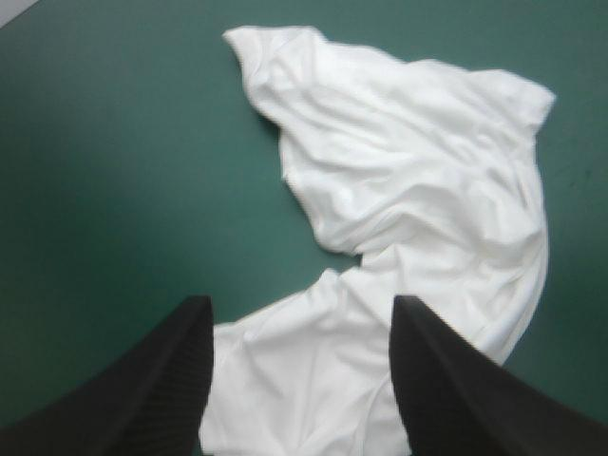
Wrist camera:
Quick one: lateral offset from the jaws to the T-shirt at x=418, y=218 in m? Number only. Positive means left.
Answer: -0.104
Ignoring left-right and up-down, how far ahead of the fingers along the approach axis is the T-shirt at x=418, y=218 in m? Number only.
Answer: 0.278
